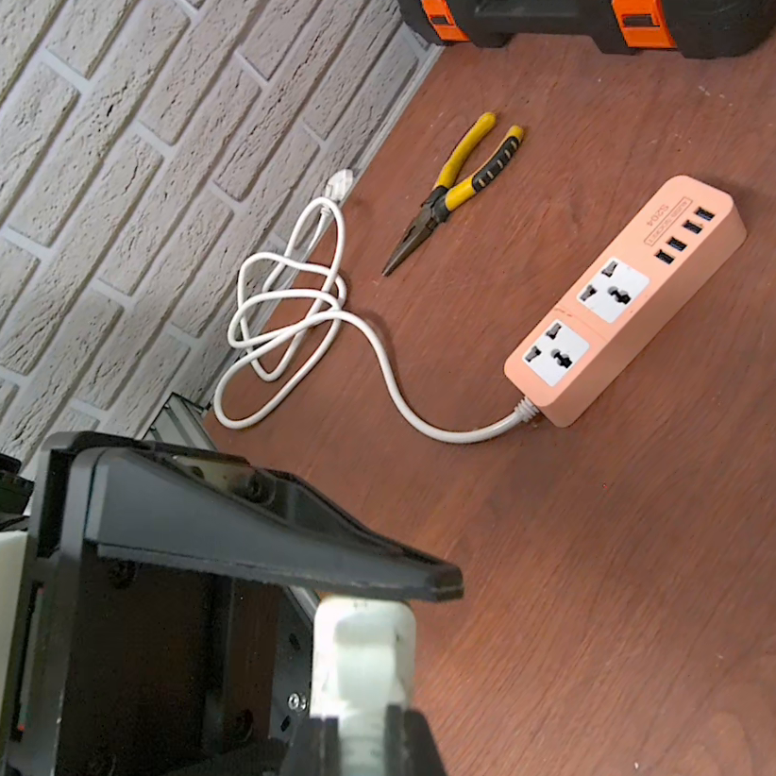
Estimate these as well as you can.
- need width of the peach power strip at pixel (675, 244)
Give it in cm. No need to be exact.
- My estimate is 6cm.
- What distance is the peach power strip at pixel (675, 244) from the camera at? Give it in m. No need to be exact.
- About 0.39m from the camera.
